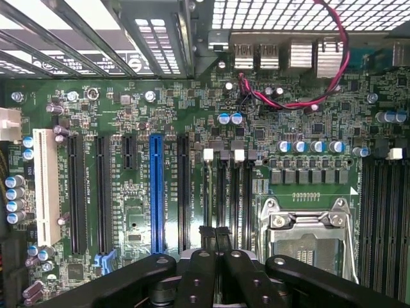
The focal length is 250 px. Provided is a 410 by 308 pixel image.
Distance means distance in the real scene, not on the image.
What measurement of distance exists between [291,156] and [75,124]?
0.169 m

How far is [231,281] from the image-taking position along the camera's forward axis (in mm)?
93

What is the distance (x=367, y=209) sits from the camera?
0.655 ft

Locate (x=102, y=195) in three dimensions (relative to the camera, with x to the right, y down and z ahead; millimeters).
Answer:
(-79, 30, 196)

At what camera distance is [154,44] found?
0.122m

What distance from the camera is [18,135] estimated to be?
189mm

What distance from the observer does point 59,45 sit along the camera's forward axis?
0.417 ft

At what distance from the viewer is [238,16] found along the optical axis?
0.138 meters

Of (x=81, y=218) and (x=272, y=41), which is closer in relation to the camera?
(x=272, y=41)

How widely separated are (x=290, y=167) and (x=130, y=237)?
13.7cm

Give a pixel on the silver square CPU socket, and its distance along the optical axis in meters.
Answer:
(307, 233), 0.198 meters

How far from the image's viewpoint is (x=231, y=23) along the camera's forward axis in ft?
0.480

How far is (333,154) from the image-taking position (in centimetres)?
19.8

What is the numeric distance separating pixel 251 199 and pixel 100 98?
14.1cm

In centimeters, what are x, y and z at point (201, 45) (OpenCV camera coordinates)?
(-0.2, -7.6, 17.3)

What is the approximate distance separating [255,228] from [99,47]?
0.535 feet

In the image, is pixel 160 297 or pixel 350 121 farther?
pixel 350 121

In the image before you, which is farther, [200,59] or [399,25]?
[200,59]
